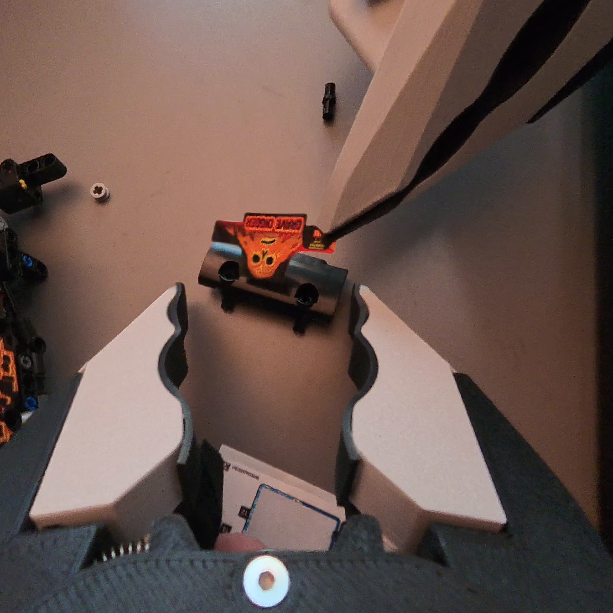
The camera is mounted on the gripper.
Identify whichever of the surface at [95, 10] and the surface at [213, 338] lies farther from the camera.
the surface at [95, 10]
From this vantage point, how far off is the surface at [153, 431] (centimetres)?
7.1 cm
Estimate the camera's range to the surface at [141, 90]. (Unit: centimetres)
18.1 cm
What distance is the surface at [370, 411] from the camera at (centimetres)?
8.0 cm
camera to the surface at [326, 207] longer than camera to the surface at [486, 314]?
no
